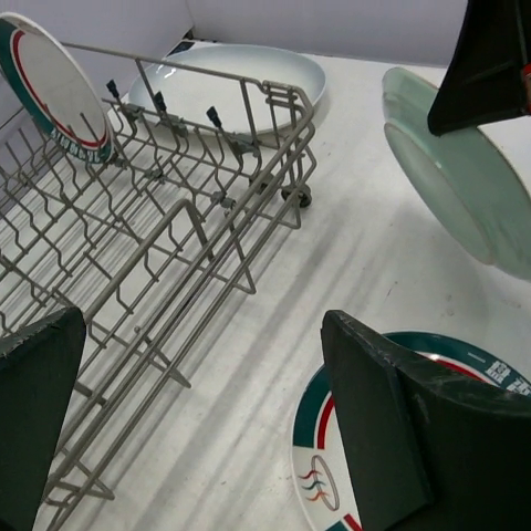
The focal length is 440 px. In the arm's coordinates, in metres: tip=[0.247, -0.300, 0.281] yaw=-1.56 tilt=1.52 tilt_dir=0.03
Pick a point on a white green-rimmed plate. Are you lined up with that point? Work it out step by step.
White green-rimmed plate: pixel (324, 487)
Spot straight below the gripper: (290, 474)
Error right in the image ≈ 0.027 m
Error up in the image ≈ -0.012 m
Image right, in the arm's axes = (cos(yaw), sin(yaw)) = (cos(-1.56), sin(-1.56)) = (0.011, -1.000)
Image up, in the arm's axes = (-sin(yaw), cos(yaw)) = (1.000, 0.011)
Move = error right · image right + error up · image up = 0.027 · (0.011, -1.000) + (-0.012) · (1.000, 0.011) = (-0.012, -0.027) m
Target = tip + move = (0.247, -0.300) + (-0.012, -0.027) = (0.235, -0.327) m
Length of the move = √((-0.012)² + (-0.027)²) = 0.030 m
Lined up (within 0.02 m)? 0.030 ≥ 0.02, so no
